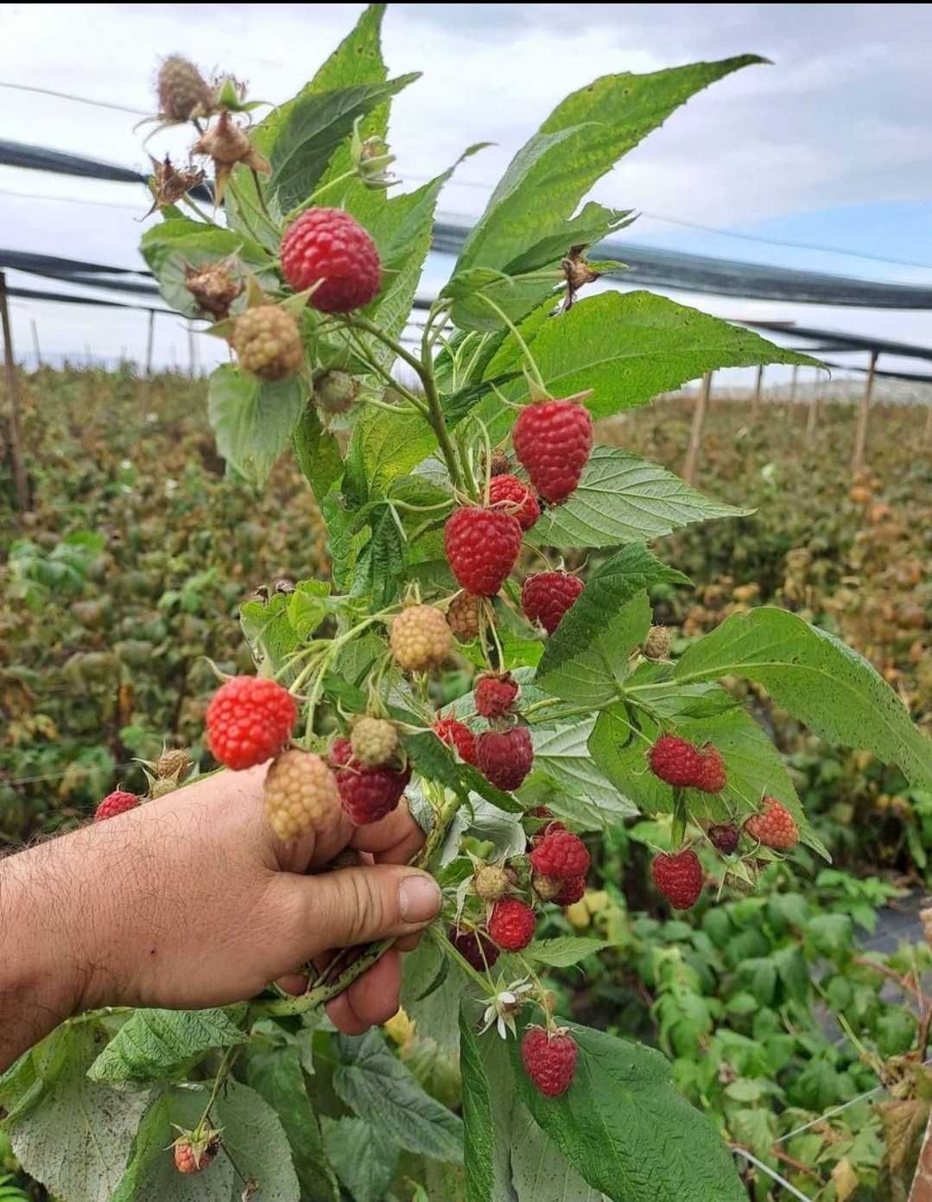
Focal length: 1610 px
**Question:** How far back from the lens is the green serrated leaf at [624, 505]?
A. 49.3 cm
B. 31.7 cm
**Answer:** A

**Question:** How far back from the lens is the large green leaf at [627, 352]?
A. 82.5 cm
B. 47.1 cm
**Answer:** B

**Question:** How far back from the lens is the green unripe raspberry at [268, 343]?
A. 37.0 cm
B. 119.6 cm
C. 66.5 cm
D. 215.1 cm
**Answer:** A

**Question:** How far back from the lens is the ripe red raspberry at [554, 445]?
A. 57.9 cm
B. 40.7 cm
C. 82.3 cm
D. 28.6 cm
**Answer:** B

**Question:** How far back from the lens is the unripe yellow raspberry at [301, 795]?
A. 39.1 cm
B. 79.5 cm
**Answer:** A

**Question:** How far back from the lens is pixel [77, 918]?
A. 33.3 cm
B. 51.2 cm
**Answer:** B

